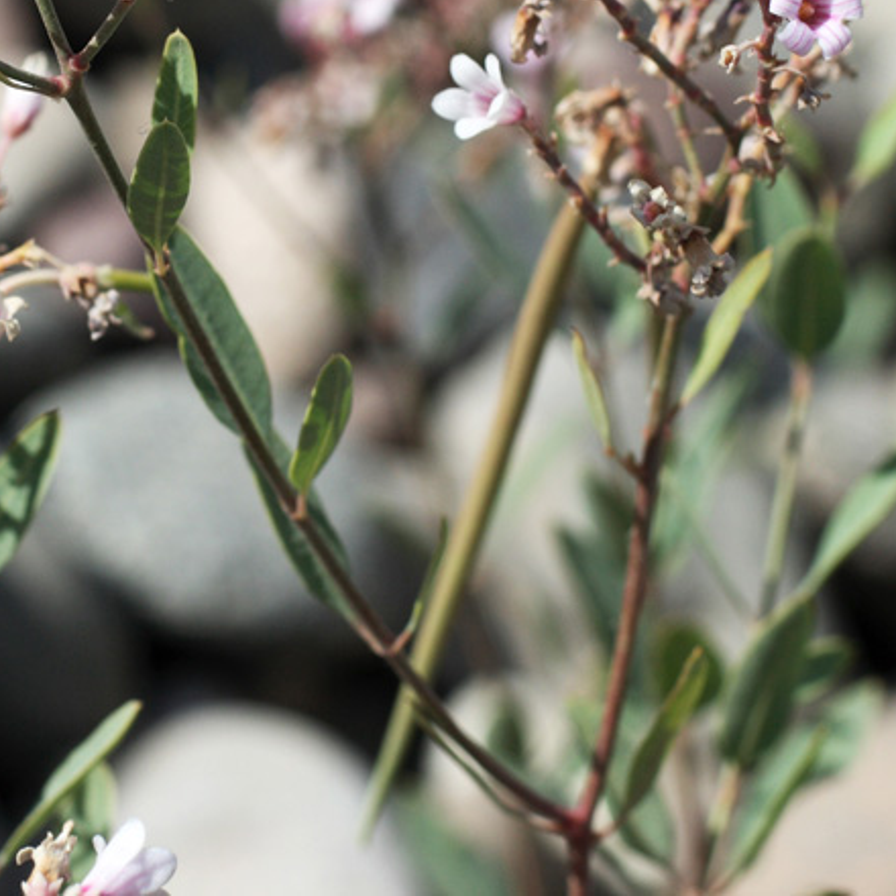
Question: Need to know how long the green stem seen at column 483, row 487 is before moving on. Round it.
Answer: It's about 0.08 m long.

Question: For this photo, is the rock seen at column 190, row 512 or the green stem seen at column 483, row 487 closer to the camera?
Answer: The green stem sits closer.

